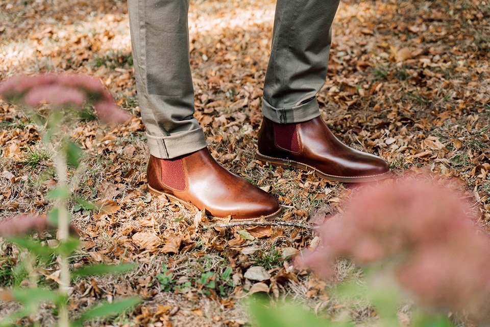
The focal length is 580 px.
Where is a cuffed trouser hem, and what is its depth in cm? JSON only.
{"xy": [291, 112], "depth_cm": 121.3}
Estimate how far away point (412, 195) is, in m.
0.594
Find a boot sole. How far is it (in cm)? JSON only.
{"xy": [218, 218], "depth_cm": 111.2}
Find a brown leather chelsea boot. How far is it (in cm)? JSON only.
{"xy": [317, 152], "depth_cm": 121.4}
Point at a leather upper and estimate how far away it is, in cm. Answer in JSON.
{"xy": [214, 188], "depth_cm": 111.2}
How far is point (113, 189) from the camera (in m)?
1.231
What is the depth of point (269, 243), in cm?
107.3
